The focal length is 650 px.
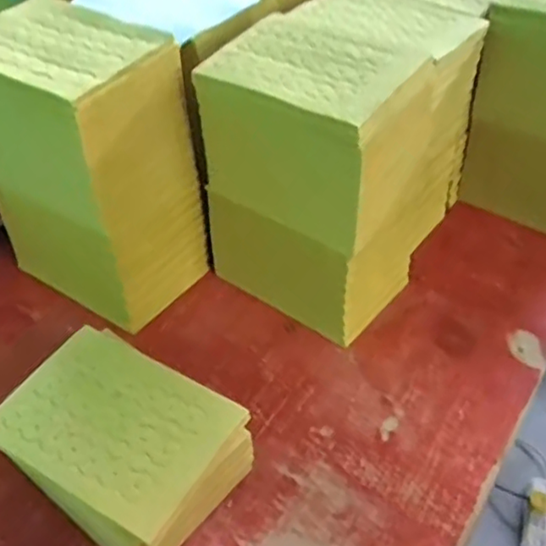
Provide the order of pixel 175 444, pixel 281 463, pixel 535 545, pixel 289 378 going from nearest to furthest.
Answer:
1. pixel 175 444
2. pixel 281 463
3. pixel 289 378
4. pixel 535 545

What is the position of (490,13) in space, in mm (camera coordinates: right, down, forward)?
(209, -248, 633)

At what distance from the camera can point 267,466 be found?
0.512 metres

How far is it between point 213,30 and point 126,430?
344 millimetres

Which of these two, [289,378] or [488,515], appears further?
[488,515]

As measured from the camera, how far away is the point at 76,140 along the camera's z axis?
0.478 meters

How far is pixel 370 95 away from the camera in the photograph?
0.478m

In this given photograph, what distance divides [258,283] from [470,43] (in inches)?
11.45

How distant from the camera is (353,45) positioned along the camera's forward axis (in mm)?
530

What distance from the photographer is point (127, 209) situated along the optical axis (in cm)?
55.0

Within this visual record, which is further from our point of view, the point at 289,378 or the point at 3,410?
the point at 289,378

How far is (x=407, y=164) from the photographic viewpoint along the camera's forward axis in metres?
0.545

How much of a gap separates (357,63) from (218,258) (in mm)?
237

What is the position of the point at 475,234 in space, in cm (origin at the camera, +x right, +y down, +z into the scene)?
(22.9, -4.3, 74.1)

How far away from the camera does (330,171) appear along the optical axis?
19.52 inches

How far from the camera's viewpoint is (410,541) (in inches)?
18.63

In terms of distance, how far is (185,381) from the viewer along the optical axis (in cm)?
48.9

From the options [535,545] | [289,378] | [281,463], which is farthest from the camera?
[535,545]

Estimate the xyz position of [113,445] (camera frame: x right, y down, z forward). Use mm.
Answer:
(-111, 120, 447)

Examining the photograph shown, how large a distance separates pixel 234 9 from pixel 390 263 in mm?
268

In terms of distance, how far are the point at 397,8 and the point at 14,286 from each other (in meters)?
0.459

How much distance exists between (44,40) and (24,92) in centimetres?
7.2

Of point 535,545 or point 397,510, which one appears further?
point 535,545
